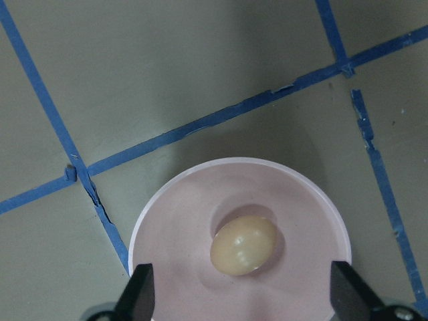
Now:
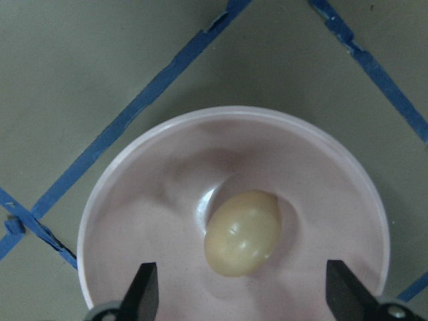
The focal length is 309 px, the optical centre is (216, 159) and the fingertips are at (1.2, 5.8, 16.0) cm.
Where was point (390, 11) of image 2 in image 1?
[405, 130]
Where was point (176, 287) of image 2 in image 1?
[178, 267]
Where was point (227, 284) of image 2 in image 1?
[214, 277]
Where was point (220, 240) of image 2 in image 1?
[226, 244]
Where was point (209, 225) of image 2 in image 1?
[221, 230]
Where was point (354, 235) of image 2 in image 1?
[324, 276]
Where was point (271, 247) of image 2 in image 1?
[260, 262]
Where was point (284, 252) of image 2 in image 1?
[265, 270]
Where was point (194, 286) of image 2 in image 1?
[190, 270]
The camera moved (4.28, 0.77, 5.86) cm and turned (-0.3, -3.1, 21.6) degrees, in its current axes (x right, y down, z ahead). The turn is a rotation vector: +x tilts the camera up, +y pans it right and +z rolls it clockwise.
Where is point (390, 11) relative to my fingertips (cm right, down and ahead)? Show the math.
Match in image 1: (405, 130)
Lens distortion: small
Corrected for the turn = (405, 130) rotated by (0.3, 3.1, -21.6) degrees = (403, 54)
Shift in y = 54 - 11 = 43 px
Pixels from centre = 54 - 159 = -105 px
Depth = (focal length × move down - pixels from centre × move ahead) / shift = (309 × 0.77 - (-105) × 5.86) / 43 = (237.93 - (-615.3)) / 43 = 853.23 / 43 = 19.8 cm
Right of the camera = (x - centre x) × depth / focal length = (390 - 216) × 19.8 / 309 = 11.1 cm
Down from the camera = (y - centre y) × depth / focal length = (11 - 159) × 19.8 / 309 = -9.5 cm
Offset = (right, down, depth) - fingertips = (11.1, -9.5, 19.8) - (1.2, 5.8, 16.0) = (9.9, -15.3, 3.8) cm
Between the fingers? no
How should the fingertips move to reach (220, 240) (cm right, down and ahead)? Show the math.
Match in image 1: (226, 244)
Lens distortion: small
Corrected for the turn = (226, 244) rotated by (0.3, 3.1, -21.6) degrees = (273, 230)
Shift in x = 273 - 220 = 53 px
Pixels from centre = 273 - 216 = 57 px
Depth = (focal length × move right - pixels from centre × move ahead) / shift = (309 × 4.28 - 57 × 5.86) / 53 = (1322.52 - 334.02) / 53 = 988.5 / 53 = 18.7 cm
Right of the camera = (x - centre x) × depth / focal length = (220 - 216) × 18.7 / 309 = 0.2 cm
Down from the camera = (y - centre y) × depth / focal length = (240 - 159) × 18.7 / 309 = 4.9 cm
Offset = (right, down, depth) - fingertips = (0.2, 4.9, 18.7) - (1.2, 5.8, 16.0) = (-1.0, -0.9, 2.7) cm
Between the fingers? no
